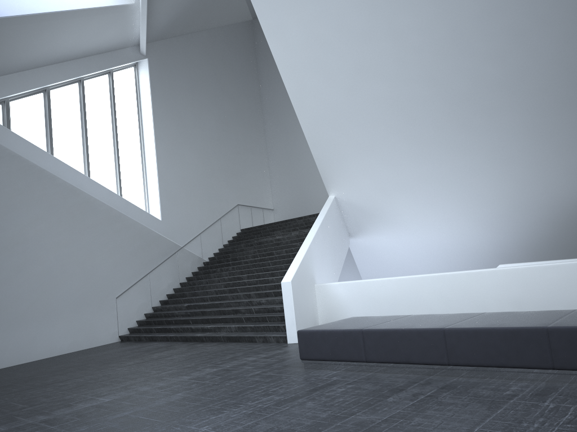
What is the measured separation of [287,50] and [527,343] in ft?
28.8

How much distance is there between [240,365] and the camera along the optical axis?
27.2ft

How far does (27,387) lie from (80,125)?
29.9 ft

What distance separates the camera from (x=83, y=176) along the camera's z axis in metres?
14.4

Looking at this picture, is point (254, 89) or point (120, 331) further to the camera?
point (254, 89)

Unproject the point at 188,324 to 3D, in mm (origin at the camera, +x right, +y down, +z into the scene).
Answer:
(-2747, 2980, 13726)

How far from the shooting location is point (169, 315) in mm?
14892

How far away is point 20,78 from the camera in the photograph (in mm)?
12973

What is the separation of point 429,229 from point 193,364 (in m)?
8.66

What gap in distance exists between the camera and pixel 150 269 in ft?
53.4

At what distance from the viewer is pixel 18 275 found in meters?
12.1

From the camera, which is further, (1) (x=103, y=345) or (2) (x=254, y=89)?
(2) (x=254, y=89)

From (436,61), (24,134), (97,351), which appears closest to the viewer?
(436,61)

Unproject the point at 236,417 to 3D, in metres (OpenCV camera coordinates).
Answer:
(-0.54, 2.09, 5.17)

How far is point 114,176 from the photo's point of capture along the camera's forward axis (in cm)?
1630

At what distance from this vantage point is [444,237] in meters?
14.8

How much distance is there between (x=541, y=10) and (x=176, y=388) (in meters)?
8.24

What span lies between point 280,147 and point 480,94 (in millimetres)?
15223

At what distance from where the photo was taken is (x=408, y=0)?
9.25 m

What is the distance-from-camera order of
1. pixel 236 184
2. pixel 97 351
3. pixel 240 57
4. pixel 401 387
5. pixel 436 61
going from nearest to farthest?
pixel 401 387
pixel 436 61
pixel 97 351
pixel 236 184
pixel 240 57

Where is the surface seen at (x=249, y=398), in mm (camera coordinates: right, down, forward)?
(-458, 2169, 5927)

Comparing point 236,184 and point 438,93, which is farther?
point 236,184

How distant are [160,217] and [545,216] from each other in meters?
11.8
